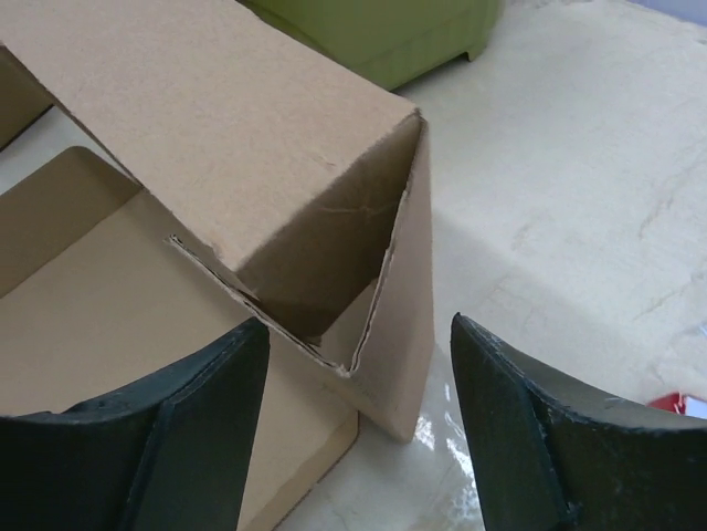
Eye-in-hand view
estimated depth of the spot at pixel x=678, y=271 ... 26.8 cm
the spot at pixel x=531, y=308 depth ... 26.9 cm
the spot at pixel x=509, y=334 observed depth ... 26.3 cm
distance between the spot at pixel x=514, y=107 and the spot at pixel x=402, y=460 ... 27.4 cm
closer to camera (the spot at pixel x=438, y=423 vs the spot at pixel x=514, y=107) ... the spot at pixel x=438, y=423
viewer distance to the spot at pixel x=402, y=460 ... 24.0 cm
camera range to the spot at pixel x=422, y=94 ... 36.0 cm
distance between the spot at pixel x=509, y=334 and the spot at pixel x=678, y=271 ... 11.4 cm
